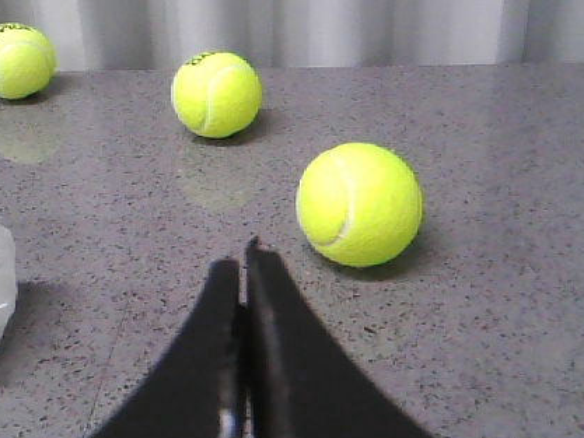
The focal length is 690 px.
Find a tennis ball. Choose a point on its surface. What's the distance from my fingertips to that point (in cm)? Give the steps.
Where the fingertips would meet: pixel (252, 307), depth ≈ 11.7 cm
Tennis ball: pixel (359, 198), depth ≈ 35.2 cm
Forward = object depth − fingertip depth = 35.2 − 11.7 = 23.5 cm
Right of the fingertips ≈ 6.0 cm
Down from the fingertips ≈ 0.9 cm
Straight-line distance = √(forward² + right² + down²) = √(23.5² + 6.0² + 0.9²) = 24.3 cm
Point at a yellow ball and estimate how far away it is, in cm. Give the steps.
Location: (216, 88)
Edge pixels: (171, 95), (261, 95)
Apparent span = 261 − 171 = 90 px
Actual span ≈ 6.8 cm
Depth = focal length × actual span / apparent span = 690 × 6.8 / 90 = 52.1 cm
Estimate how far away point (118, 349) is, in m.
0.331
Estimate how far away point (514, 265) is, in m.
0.379
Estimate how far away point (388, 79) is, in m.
0.647
